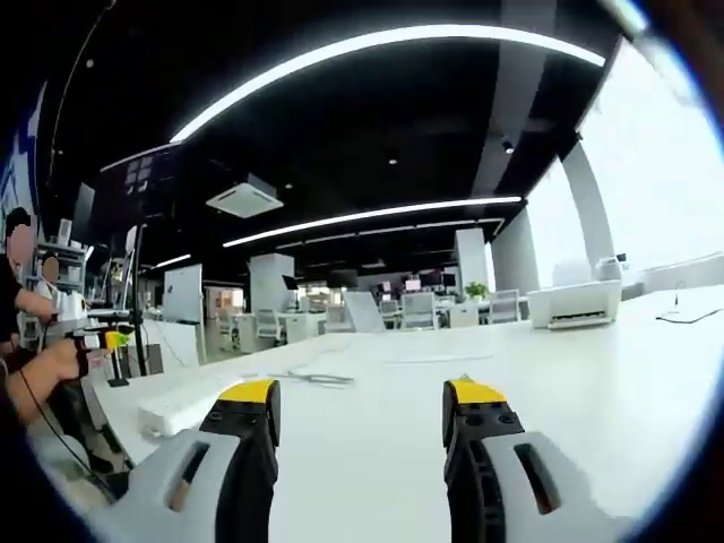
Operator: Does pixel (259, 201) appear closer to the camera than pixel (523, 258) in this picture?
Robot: Yes
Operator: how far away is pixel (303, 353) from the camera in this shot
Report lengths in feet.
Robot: 2.6 feet
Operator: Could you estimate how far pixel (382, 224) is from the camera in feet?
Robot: 17.9 feet
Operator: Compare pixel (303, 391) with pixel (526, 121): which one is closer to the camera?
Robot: Pixel (303, 391)
